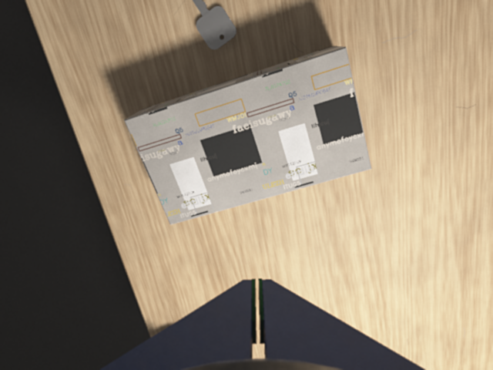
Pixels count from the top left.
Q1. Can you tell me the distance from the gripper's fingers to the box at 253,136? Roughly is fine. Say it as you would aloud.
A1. One hundred seventy-nine millimetres.

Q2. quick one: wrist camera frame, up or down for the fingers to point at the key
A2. Up.

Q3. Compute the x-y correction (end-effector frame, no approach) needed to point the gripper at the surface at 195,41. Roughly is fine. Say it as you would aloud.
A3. Left by forty-nine millimetres; up by sixty-nine millimetres.

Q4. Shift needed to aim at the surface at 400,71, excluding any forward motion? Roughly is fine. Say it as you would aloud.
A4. Right by one hundred twenty-three millimetres; up by forty-six millimetres.

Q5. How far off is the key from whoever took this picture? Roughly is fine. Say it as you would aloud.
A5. Two hundred ninety-five millimetres.

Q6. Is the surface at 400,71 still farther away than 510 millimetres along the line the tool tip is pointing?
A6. No.

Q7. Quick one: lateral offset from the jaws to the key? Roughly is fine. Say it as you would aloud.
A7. Left by thirty-two millimetres.

